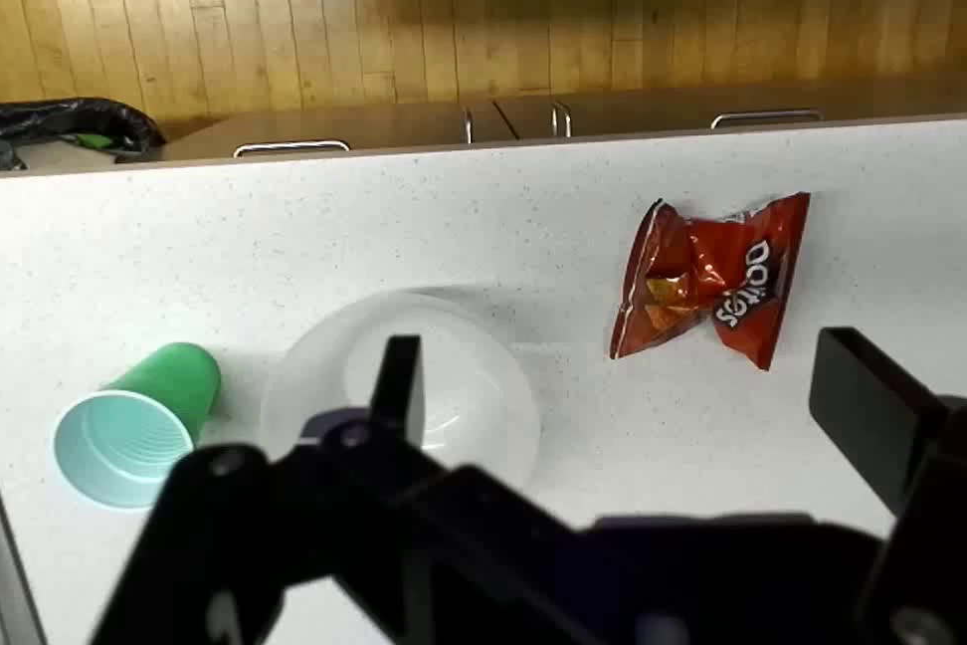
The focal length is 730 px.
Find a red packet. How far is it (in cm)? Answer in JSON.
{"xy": [711, 265], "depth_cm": 52.9}
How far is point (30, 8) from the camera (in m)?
1.231
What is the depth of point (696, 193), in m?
0.561
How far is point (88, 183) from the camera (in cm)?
53.8
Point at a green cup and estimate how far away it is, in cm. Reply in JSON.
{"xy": [128, 429], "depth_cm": 53.0}
